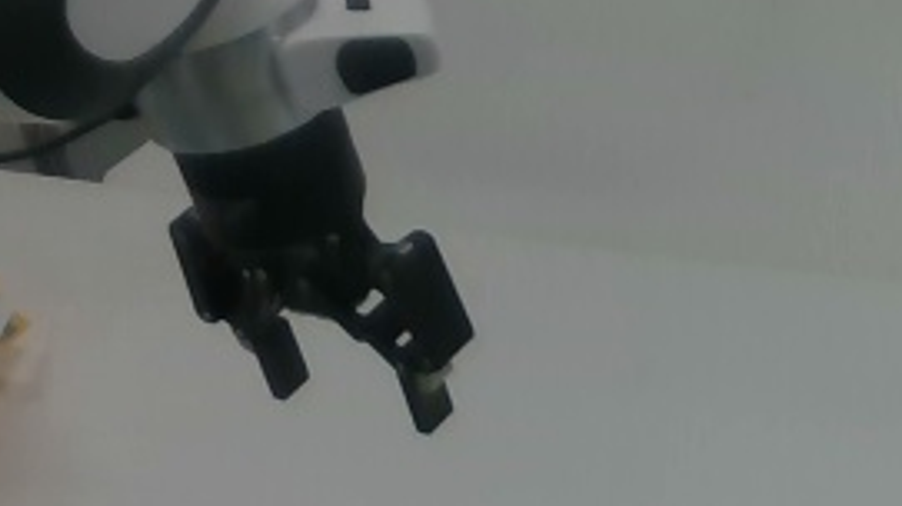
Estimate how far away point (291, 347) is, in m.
0.991
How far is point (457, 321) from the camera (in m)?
0.910
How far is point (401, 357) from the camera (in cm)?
91.5
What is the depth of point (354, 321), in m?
0.907
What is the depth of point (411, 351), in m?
0.916
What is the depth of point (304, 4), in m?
0.838
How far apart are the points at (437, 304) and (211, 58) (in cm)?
15.1
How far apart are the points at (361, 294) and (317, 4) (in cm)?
13.8
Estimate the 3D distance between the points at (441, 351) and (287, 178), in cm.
10.3
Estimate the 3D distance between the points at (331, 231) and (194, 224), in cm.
9.5
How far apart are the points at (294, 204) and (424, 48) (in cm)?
8.9
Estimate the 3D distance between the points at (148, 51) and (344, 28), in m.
0.109
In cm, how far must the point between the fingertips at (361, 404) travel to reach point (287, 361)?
4.6
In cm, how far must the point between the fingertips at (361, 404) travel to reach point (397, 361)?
6.8
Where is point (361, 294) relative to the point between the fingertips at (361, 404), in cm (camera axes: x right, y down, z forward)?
1.0, -5.1, -5.8
